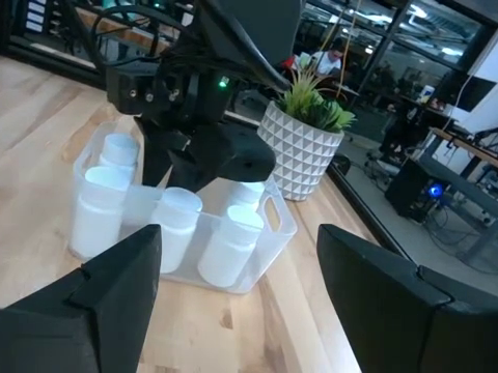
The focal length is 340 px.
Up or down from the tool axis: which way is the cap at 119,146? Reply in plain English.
In gripper coordinates, pointing straight at the cap at 119,146 requires the gripper to move down.
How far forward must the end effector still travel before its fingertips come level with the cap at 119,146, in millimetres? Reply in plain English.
Moving straight along its axis, the tool tip reaches the level of the cap at 119,146 after 228 millimetres.
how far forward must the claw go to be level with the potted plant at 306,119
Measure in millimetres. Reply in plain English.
Counting only the direction the gripper points, the potted plant at 306,119 is ahead of the jaw tips by 423 millimetres.
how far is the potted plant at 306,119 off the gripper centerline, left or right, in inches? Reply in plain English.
The left/right gap between the gripper fingers and the potted plant at 306,119 measures 5.1 inches to the right.
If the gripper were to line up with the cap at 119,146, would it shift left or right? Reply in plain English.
In the photo, the cap at 119,146 is found to the left of the gripper.
